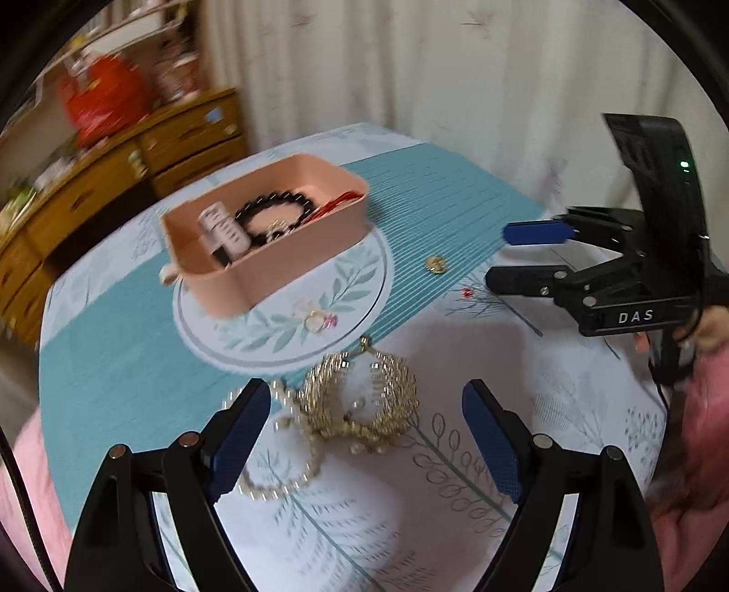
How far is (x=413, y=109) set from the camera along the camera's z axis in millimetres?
389

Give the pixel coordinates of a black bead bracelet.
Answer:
(274, 212)

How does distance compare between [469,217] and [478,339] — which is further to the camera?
[469,217]

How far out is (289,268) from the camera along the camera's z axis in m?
0.214

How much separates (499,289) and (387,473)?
13.0 cm

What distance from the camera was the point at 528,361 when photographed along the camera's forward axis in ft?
0.610

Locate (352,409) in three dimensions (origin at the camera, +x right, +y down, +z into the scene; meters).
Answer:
(-0.006, 0.063, 0.167)

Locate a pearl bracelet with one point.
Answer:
(274, 460)

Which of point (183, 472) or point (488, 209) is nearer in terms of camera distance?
point (183, 472)

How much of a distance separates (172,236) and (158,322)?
87 mm

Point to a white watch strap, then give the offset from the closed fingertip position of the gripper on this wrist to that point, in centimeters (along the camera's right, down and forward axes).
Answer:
[223,228], offset (-10.6, -9.6, 5.8)

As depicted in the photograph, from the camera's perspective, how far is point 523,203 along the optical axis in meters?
0.315

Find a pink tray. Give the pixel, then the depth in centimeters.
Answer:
[292,269], 21.7 centimeters

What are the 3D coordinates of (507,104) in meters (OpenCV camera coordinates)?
(0.200, -0.282, 0.272)

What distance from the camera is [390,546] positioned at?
118 millimetres

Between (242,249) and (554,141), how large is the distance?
1.319ft

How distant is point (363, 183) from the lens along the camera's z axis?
9.21 inches

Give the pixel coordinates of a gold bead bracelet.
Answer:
(365, 396)

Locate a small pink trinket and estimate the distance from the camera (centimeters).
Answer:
[319, 321], 20.5 centimeters

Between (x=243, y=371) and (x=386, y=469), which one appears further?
(x=243, y=371)

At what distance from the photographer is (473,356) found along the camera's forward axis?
189 millimetres

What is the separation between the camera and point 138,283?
0.226 m

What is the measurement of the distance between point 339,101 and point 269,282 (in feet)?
1.779
